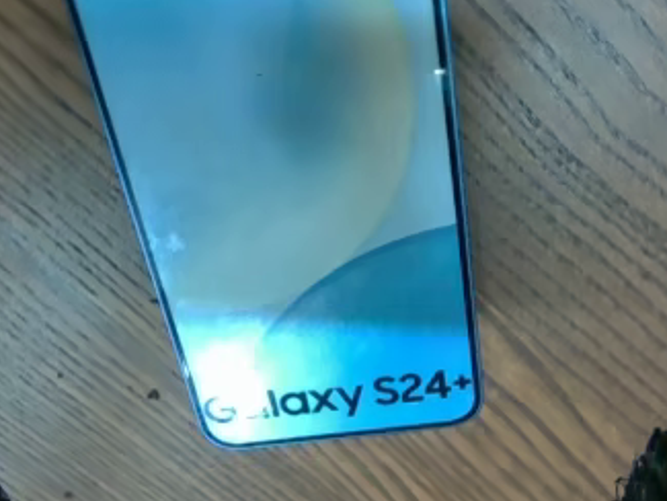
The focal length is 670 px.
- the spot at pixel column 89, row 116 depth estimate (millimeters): 151
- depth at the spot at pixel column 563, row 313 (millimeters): 169
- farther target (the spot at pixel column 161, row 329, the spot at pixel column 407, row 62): spot at pixel column 161, row 329
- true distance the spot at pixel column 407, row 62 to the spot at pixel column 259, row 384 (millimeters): 87
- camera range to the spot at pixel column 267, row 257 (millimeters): 155
